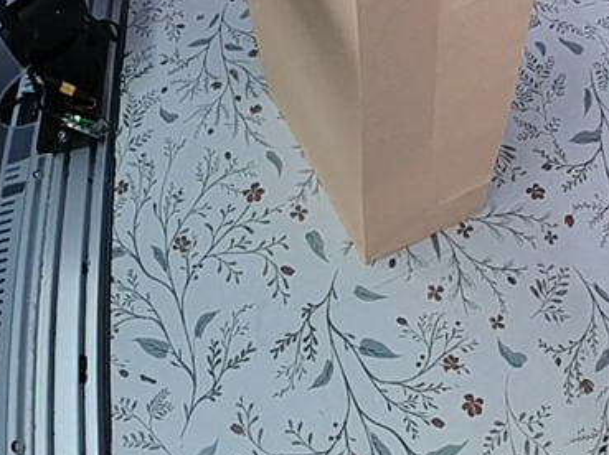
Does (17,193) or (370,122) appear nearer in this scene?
(370,122)

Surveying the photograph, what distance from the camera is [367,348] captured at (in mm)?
416

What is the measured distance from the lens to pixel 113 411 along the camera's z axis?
40.7 cm

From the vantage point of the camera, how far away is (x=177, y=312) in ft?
1.458

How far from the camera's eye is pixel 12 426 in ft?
1.327

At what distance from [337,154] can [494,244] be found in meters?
0.158

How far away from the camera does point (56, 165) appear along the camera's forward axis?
53.5 cm

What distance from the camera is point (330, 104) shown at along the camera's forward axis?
0.358 meters

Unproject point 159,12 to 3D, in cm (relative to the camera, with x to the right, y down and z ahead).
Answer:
(-17.4, -26.7, 64.2)

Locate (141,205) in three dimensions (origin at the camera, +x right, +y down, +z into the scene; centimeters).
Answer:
(-14.9, -2.2, 50.1)

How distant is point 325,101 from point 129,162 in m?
0.245

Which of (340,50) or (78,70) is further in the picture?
(78,70)

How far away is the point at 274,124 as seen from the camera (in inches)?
20.87

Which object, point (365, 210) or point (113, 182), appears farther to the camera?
point (113, 182)

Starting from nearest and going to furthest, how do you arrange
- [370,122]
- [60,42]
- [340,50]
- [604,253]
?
[340,50]
[370,122]
[604,253]
[60,42]

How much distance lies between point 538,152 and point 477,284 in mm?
150

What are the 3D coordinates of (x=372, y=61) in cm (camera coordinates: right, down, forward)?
(3.5, -8.5, 27.9)

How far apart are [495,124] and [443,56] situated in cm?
9.1

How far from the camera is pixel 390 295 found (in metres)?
0.435

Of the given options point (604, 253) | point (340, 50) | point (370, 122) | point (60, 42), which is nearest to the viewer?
point (340, 50)

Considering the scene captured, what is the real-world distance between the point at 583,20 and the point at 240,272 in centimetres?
48.5

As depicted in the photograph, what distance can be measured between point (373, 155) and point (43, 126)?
0.387 meters

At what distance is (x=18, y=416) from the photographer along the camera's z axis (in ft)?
1.341
